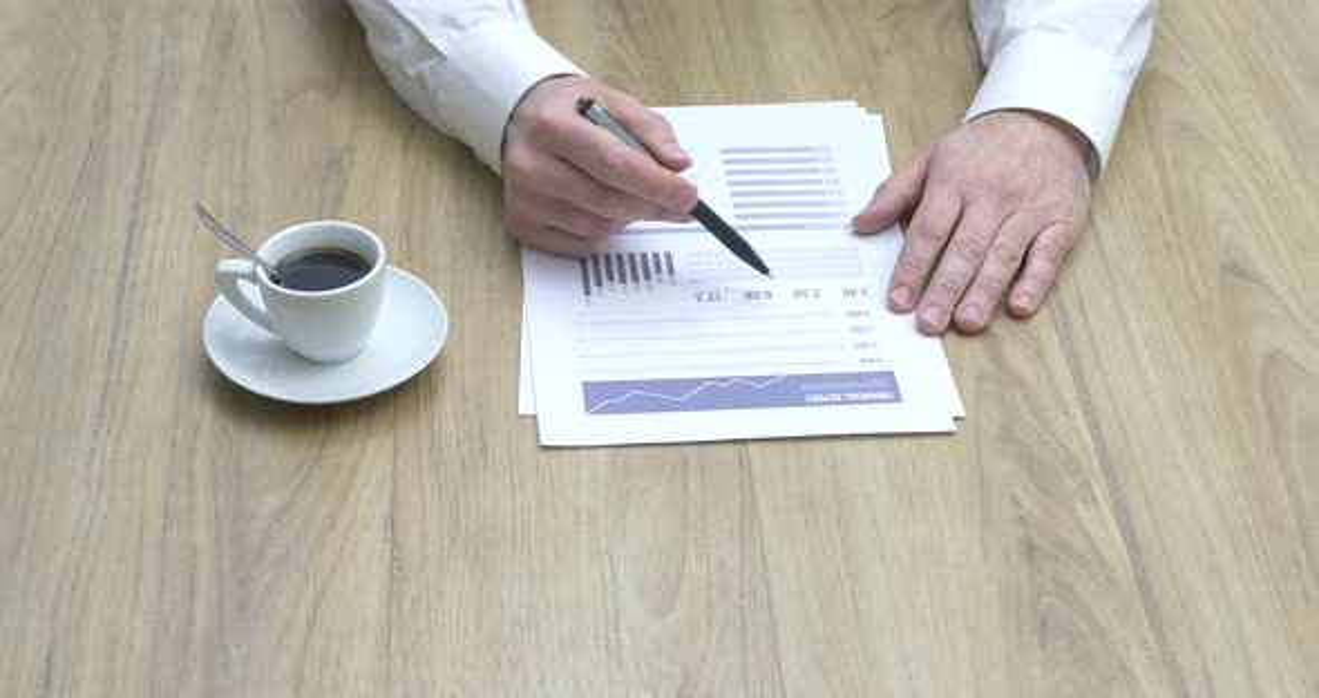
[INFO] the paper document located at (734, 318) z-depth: 117.6 centimetres
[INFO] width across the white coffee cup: 6.8 centimetres
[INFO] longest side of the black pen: 14.0 centimetres
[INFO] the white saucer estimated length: 12.1 centimetres
